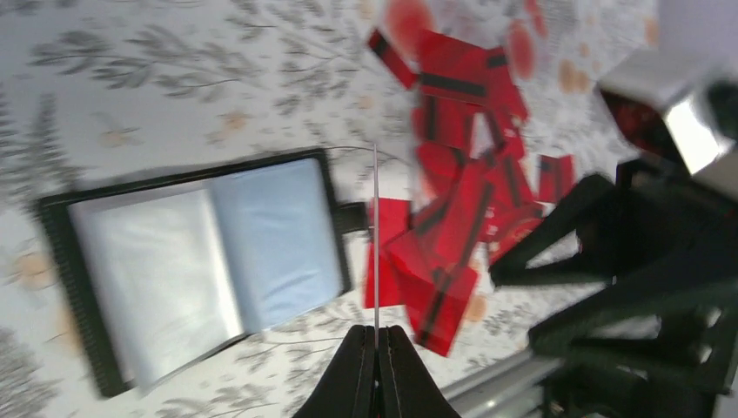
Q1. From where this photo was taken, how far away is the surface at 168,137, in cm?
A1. The camera is 20.2 cm from the surface at 168,137.

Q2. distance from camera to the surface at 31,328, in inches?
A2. Approximately 6.8 in.

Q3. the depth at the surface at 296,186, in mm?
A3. About 236 mm.

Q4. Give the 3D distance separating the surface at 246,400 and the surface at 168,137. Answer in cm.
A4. 16.6 cm

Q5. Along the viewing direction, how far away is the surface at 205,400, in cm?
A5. 22.1 cm.

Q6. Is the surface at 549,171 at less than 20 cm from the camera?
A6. No.

